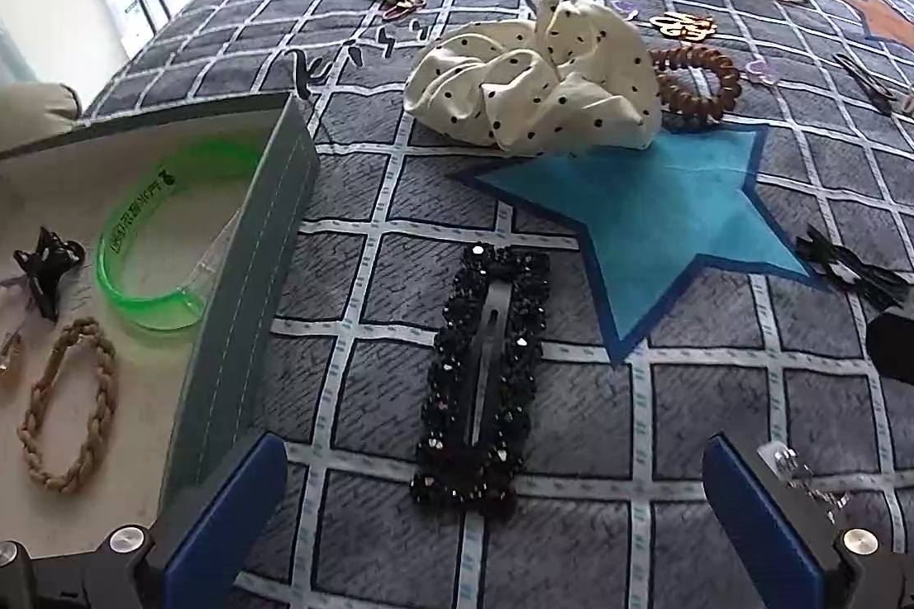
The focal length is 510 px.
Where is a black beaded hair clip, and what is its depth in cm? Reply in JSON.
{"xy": [485, 349], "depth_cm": 14.2}
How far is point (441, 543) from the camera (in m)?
0.117
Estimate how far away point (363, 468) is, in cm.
12.6
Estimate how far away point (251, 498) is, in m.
0.090
